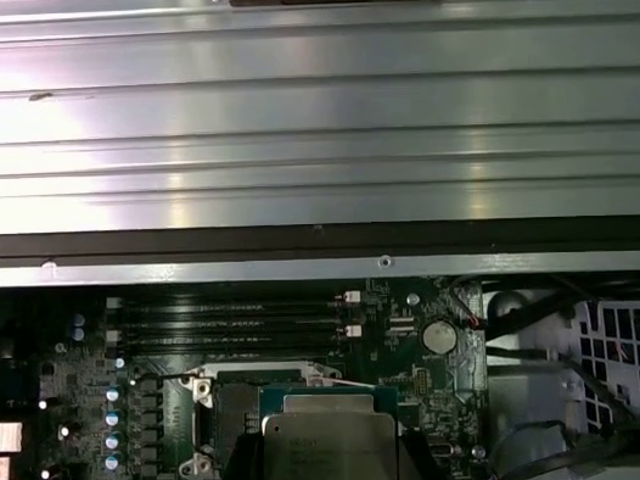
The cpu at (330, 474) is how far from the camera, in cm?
14.9 cm.

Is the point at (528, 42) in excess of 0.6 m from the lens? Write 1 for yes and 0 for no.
0

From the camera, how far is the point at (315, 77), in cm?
35.7 cm.

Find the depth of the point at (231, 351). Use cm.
30.2 cm.

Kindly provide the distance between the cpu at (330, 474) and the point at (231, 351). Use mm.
164 mm.

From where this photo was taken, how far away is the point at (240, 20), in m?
0.360 m.

